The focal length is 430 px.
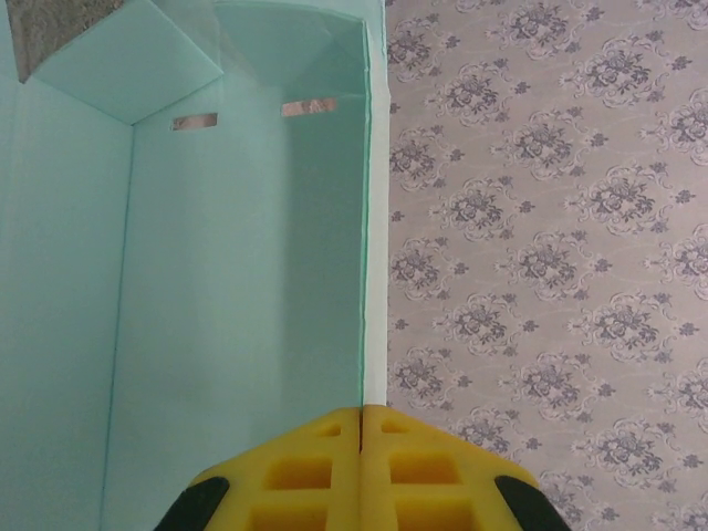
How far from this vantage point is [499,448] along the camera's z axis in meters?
0.430

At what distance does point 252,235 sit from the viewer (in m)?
0.150

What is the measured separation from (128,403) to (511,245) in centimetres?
36.4

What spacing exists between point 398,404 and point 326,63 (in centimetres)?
39.7

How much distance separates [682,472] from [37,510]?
46.6 cm

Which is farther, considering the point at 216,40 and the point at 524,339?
the point at 524,339

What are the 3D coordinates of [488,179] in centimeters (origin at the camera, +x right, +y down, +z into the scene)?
(13.2, -8.6, 43.0)

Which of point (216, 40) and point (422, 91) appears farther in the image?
point (422, 91)

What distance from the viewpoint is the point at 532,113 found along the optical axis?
0.414m

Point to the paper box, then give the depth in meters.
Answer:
(243, 310), 0.150 meters

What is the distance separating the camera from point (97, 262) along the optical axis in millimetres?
152

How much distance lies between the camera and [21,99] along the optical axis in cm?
12.9

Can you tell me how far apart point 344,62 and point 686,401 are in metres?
0.419

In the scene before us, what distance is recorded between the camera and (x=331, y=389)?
0.449ft

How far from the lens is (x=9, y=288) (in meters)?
0.126

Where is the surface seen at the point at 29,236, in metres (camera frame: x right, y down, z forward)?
(-0.100, -0.009, 0.131)

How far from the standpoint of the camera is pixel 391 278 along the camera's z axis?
1.530 ft
